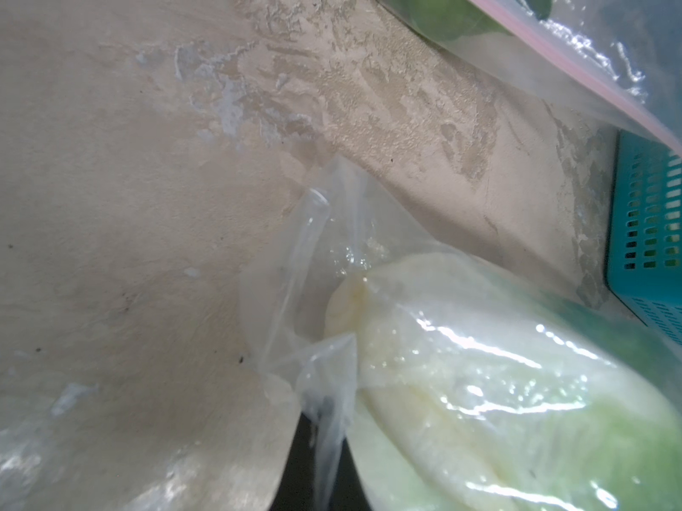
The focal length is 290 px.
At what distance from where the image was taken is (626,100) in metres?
0.144

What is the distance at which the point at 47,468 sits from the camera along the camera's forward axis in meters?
0.085

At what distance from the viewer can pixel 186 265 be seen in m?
0.107

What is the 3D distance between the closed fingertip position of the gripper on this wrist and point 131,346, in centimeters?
7.0

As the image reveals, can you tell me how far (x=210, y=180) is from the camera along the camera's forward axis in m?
0.113

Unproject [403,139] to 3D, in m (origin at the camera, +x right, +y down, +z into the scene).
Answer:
(0.037, -0.064, 0.172)

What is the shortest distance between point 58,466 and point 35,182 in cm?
8.6

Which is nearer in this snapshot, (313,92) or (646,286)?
(313,92)

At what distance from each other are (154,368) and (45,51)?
0.357 feet

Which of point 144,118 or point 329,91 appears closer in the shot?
point 144,118

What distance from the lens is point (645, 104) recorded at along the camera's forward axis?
0.148 m

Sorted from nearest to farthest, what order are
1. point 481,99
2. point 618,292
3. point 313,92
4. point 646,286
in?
point 313,92 → point 481,99 → point 646,286 → point 618,292

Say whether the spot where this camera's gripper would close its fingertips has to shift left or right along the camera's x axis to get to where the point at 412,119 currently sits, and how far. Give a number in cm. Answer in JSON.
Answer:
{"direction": "right", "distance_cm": 5.0}

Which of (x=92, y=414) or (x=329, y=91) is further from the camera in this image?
(x=329, y=91)

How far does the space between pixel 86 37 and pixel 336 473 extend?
0.496ft

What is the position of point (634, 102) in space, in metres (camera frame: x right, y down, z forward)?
(0.139, -0.068, 0.145)

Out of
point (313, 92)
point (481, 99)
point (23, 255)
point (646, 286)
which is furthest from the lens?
point (646, 286)

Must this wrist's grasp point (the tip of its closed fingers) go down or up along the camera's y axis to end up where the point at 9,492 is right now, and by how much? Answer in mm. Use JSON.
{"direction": "down", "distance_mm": 18}

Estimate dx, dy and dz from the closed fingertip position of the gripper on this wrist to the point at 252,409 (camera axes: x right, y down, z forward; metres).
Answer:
(-0.030, 0.011, 0.022)

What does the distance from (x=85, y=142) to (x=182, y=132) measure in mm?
32

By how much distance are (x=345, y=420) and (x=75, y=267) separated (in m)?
0.098

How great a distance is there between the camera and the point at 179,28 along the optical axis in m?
0.110

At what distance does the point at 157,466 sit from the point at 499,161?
26.0cm

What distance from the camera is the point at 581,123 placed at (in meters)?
0.299

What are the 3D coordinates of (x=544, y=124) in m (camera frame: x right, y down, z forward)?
(0.175, -0.107, 0.260)

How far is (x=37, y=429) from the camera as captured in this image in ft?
0.274

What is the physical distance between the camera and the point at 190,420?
0.346 ft
